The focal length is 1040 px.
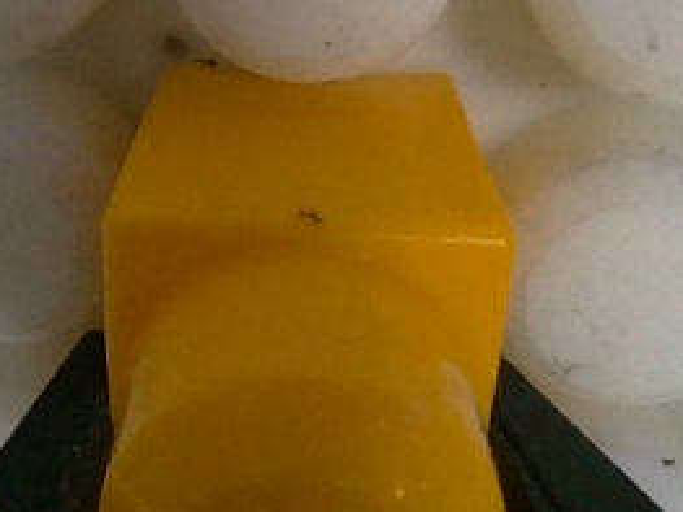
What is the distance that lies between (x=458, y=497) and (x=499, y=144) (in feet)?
0.159

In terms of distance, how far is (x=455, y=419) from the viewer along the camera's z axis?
68mm

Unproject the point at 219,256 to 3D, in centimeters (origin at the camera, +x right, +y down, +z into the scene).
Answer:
(-0.9, 0.0, 7.4)

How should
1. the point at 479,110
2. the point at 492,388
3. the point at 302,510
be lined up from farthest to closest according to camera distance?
the point at 479,110, the point at 492,388, the point at 302,510

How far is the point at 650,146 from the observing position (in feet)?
0.323

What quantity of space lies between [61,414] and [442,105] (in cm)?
4.3

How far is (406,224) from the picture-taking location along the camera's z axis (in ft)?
0.248

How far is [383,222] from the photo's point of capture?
7.6 centimetres

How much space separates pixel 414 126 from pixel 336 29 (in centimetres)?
1.3

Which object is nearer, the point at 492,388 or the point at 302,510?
the point at 302,510

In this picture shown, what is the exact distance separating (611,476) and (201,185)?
0.124ft

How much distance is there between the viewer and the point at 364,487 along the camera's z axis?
0.064 metres

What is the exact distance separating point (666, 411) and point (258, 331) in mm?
68

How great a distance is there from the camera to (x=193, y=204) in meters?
0.075

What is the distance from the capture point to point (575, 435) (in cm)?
8.8

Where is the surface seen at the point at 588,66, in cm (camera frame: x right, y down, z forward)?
(2.1, -1.7, 9.4)

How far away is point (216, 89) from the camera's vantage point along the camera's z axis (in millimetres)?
95

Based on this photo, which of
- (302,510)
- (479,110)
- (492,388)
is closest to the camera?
(302,510)

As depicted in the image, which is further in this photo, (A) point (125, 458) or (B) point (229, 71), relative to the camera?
(B) point (229, 71)

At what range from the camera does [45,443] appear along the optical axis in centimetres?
7.9

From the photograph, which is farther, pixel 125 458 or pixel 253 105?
pixel 253 105

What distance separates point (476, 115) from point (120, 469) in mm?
55

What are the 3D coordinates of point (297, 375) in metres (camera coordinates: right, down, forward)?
(-0.003, 0.007, 0.065)
